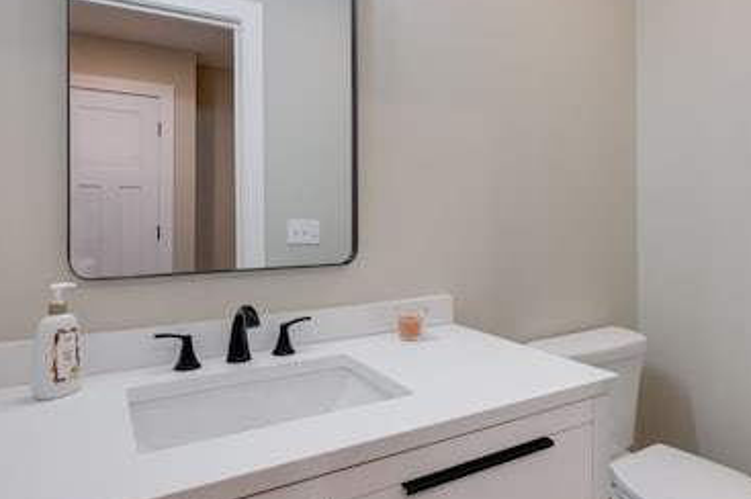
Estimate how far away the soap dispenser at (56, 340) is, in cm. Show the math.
Edges: (56, 282), (56, 399)
Actual span: about 20.8 cm
Apparent span = 399 - 282 = 117 px
Focal length: about 530 px
Distance from the camera = focal length * actual span / apparent span = 530 * 20.8 / 117 = 94.2 cm
